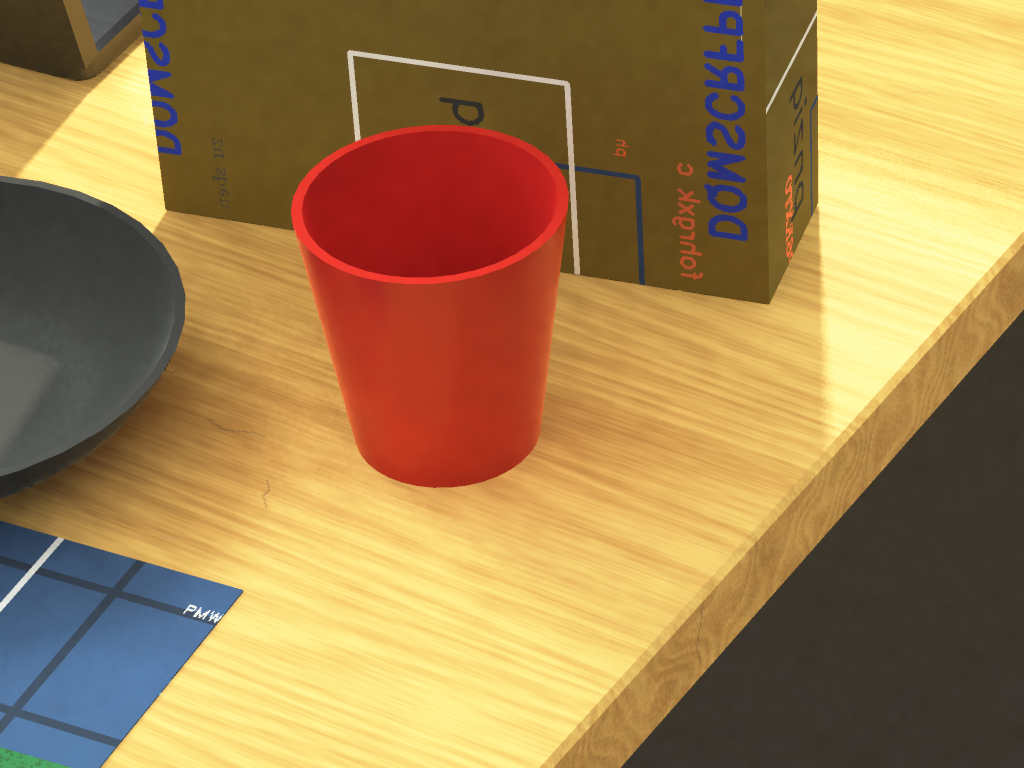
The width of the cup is 7 cm.
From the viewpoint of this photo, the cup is 110 cm away.
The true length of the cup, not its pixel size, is 10 cm.
